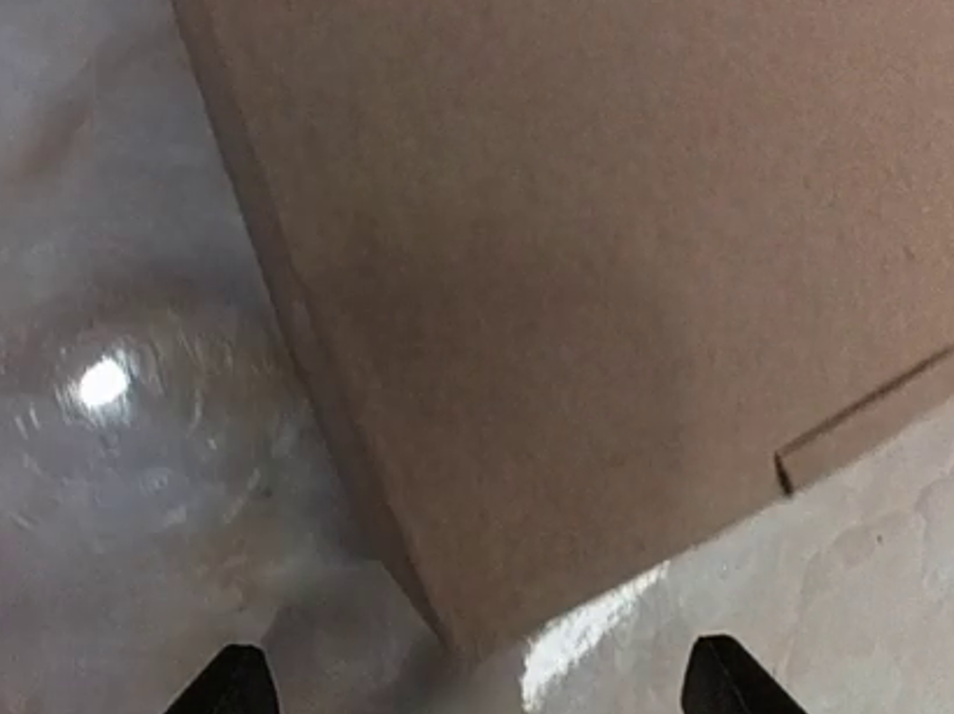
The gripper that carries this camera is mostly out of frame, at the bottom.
Alignment to the cardboard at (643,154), two components please: lateral and vertical. (Unit: mm) -> Right: 16 mm / up: 63 mm
distance from camera to the cardboard (mm)? -> 80 mm
